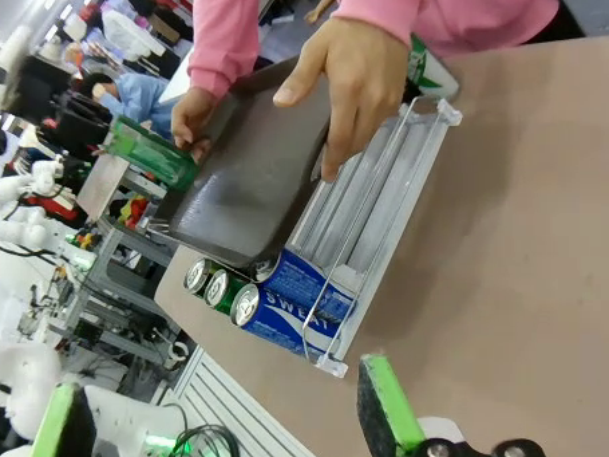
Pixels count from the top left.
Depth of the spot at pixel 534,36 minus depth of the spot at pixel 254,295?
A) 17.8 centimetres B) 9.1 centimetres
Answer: A) 17.8 centimetres
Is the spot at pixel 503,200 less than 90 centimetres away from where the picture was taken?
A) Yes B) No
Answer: A) Yes
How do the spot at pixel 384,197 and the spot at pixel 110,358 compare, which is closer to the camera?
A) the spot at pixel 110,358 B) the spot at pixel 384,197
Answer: B) the spot at pixel 384,197
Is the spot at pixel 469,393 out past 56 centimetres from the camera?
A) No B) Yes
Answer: A) No
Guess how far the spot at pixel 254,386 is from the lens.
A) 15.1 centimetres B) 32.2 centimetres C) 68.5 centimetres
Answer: C) 68.5 centimetres
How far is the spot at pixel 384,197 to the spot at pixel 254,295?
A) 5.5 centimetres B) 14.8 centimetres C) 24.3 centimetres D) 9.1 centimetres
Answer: C) 24.3 centimetres
